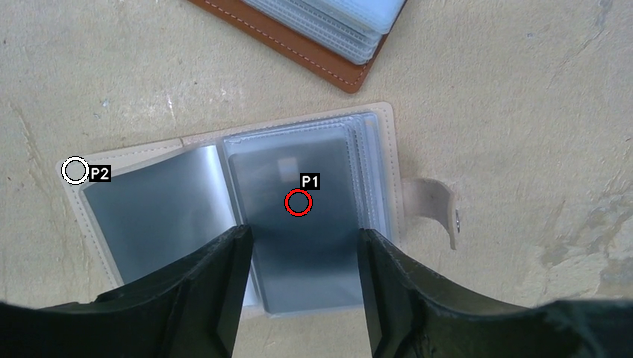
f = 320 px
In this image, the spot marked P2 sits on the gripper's left.
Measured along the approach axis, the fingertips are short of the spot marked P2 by 0.031m.
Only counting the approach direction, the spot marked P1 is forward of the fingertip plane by 0.011m.
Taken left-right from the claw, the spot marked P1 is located 0.003m to the left.
